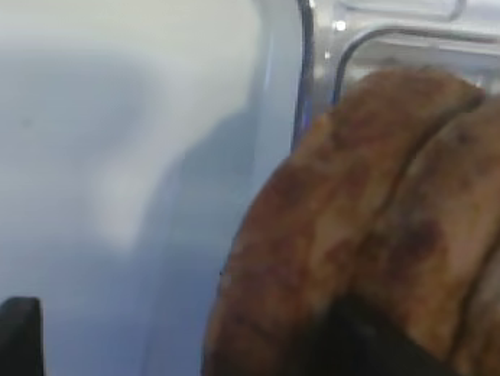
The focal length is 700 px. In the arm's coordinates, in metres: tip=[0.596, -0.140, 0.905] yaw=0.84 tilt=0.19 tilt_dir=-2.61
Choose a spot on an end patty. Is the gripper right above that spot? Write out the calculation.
End patty: pixel (295, 314)
Going straight down, the gripper lands at: (233, 220)
Error right in the image ≈ 0.019 m
Error up in the image ≈ 0.012 m, ignoring height (the point only appears below the landing spot because of the viewpoint)
Image right, in the arm's axes = (cos(yaw), sin(yaw)) = (cos(0.84), sin(0.84)) = (0.667, 0.745)
Image up, in the arm's axes = (-sin(yaw), cos(yaw)) = (-0.745, 0.667)
Move = error right × image right + error up × image up = 0.019 × (0.667, 0.745) + 0.012 × (-0.745, 0.667) = (0.004, 0.022) m
New position = tip + move = (0.596, -0.140) + (0.004, 0.022) = (0.600, -0.118) m
Distance to move = √(0.004² + 0.022²) = 0.022 m
Lined up (within 0.02 m)? 0.022 ≥ 0.02, so no
